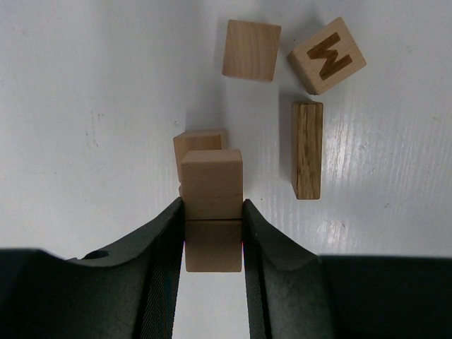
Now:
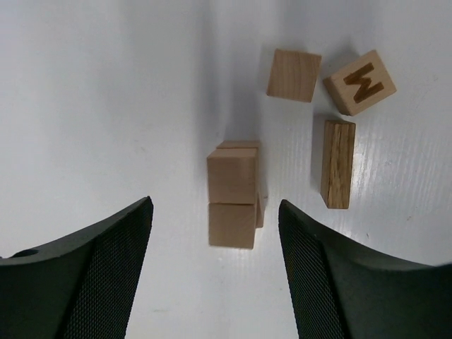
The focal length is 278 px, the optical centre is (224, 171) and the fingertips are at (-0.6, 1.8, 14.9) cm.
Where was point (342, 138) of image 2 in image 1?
[308, 120]
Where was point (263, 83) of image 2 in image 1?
[219, 61]
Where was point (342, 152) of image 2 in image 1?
[309, 136]
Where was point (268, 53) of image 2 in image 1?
[223, 25]
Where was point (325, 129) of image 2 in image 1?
[293, 112]
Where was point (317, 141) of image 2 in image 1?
[285, 126]
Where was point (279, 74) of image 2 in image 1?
[234, 49]
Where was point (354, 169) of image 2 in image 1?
[326, 155]
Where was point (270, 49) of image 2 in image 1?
[225, 20]
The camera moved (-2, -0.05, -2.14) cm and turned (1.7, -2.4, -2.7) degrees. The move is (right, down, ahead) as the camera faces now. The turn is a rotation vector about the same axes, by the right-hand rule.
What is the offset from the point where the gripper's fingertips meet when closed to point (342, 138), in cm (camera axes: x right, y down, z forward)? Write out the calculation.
Match in image 1: (308, 120)
Lens distortion: small
Without the rotation = (308, 120) rotated by (-1.7, 2.4, 2.7) degrees = (323, 132)
Disparity in x = 323 - 342 = -19 px
Pixels from centre = 323 - 224 = 99 px
Depth = (focal length · move right - pixels from centre · move ahead) / disparity = (278 · (-2) - 99 · (-2.14)) / (-19) = (-556 - (-211.86)) / (-19) = -344.14 / (-19) = 18.1 cm
Right of the camera = (x - centre x) · depth / focal length = (342 - 224) · 18.1 / 278 = 7.7 cm
Down from the camera = (y - centre y) · depth / focal length = (138 - 171) · 18.1 / 278 = -2.1 cm
Offset = (right, down, depth) - fingertips = (7.7, -2.1, 18.1) - (-0.6, 1.8, 14.9) = (8.3, -3.9, 3.2) cm
Between the fingers? no
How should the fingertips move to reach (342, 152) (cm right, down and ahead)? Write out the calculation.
Match in image 1: (309, 136)
Lens distortion: small
Without the rotation = (309, 136) rotated by (-1.7, 2.4, 2.7) degrees = (323, 148)
Disparity in x = 323 - 342 = -19 px
Pixels from centre = 323 - 224 = 99 px
Depth = (focal length · move right - pixels from centre · move ahead) / disparity = (278 · (-2) - 99 · (-2.14)) / (-19) = (-556 - (-211.86)) / (-19) = -344.14 / (-19) = 18.1 cm
Right of the camera = (x - centre x) · depth / focal length = (342 - 224) · 18.1 / 278 = 7.7 cm
Down from the camera = (y - centre y) · depth / focal length = (152 - 171) · 18.1 / 278 = -1.2 cm
Offset = (right, down, depth) - fingertips = (7.7, -1.2, 18.1) - (-0.6, 1.8, 14.9) = (8.3, -3.0, 3.2) cm
Between the fingers? no
